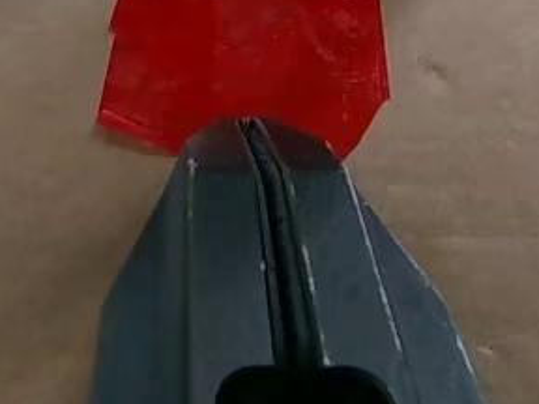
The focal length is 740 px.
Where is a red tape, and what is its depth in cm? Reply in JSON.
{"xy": [216, 40], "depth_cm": 12.1}
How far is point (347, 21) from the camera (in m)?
0.122
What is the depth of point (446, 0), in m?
0.123
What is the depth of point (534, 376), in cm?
8.4
